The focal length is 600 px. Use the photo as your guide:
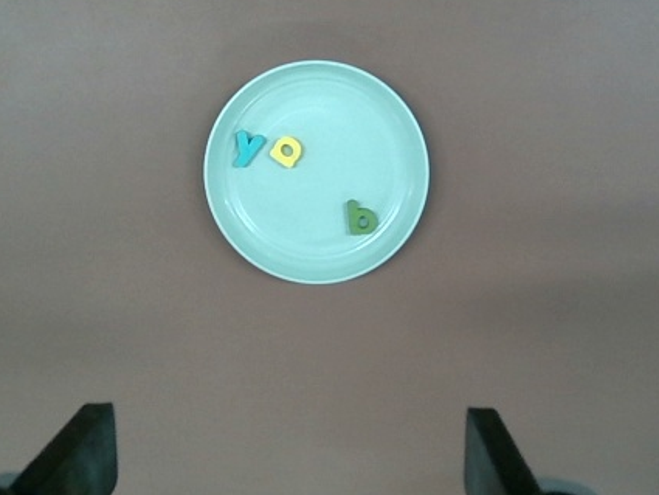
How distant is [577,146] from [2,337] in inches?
22.89

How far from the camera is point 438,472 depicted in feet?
2.041

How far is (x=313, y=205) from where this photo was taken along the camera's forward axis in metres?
0.554

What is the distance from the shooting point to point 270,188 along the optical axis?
1.808 ft

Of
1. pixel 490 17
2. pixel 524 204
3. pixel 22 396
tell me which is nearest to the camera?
pixel 490 17

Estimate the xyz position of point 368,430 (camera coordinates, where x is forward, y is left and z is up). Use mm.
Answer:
(613, -39, -182)

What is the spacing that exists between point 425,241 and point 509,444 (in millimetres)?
437

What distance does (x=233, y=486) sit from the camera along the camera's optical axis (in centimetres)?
63.4

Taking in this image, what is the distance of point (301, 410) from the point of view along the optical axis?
61.0 cm

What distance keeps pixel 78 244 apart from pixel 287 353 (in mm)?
226

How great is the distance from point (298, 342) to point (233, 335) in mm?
64

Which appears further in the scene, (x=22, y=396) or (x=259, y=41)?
(x=22, y=396)

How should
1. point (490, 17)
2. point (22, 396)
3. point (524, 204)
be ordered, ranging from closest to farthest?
point (490, 17), point (524, 204), point (22, 396)

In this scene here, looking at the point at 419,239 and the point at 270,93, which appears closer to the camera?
the point at 270,93

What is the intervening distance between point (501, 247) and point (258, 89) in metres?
0.267

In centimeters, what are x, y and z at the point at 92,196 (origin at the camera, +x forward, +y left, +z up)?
(56.2, 22.3, 4.9)

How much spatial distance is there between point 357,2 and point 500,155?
0.617ft

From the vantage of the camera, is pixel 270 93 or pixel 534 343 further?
pixel 534 343

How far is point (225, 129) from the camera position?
0.524 meters

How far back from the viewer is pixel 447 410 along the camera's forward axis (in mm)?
605

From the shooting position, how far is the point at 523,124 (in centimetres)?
53.4

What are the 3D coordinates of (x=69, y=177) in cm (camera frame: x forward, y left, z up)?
(55.9, 24.4, 6.6)

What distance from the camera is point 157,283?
58.2 cm
